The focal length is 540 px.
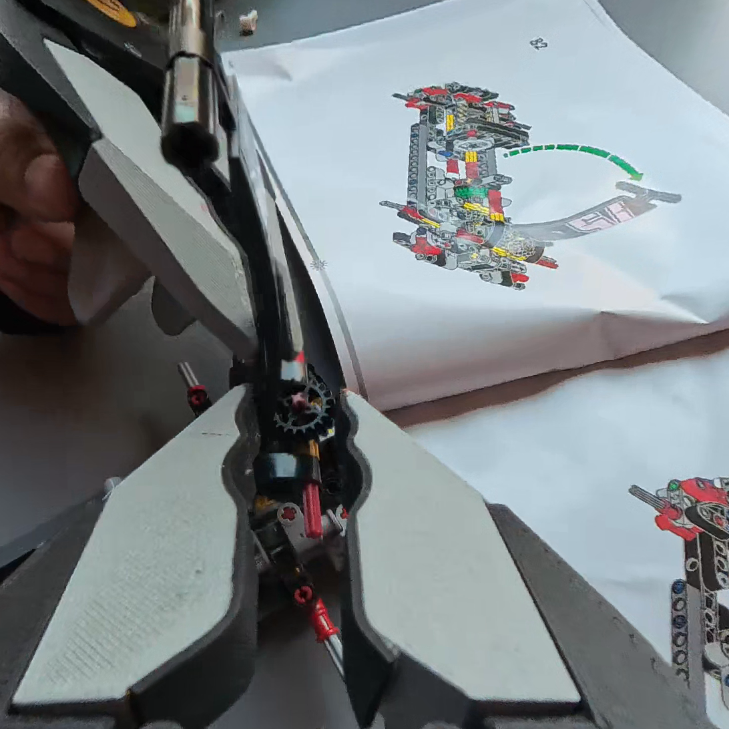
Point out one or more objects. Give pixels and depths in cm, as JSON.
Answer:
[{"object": "panel", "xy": [268, 258], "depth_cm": 14.2}, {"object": "black gear", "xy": [300, 404], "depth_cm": 13.3}]

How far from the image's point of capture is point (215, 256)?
0.137 metres

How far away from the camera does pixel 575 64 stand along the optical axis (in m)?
0.321

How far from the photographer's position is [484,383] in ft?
0.675

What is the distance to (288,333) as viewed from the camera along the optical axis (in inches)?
5.43

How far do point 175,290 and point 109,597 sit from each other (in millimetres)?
86

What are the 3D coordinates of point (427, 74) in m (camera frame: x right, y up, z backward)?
(0.030, 0.152, -0.327)

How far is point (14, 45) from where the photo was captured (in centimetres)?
13.7

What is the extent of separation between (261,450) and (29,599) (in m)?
0.066

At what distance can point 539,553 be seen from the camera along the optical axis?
0.280ft

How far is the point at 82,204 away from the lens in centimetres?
16.3

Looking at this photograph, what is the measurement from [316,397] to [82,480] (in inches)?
4.73

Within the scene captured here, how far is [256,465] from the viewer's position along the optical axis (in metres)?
0.126

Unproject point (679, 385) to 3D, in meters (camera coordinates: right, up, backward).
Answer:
(0.110, -0.010, -0.208)

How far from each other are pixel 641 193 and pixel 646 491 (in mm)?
132

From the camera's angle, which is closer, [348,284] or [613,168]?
[348,284]
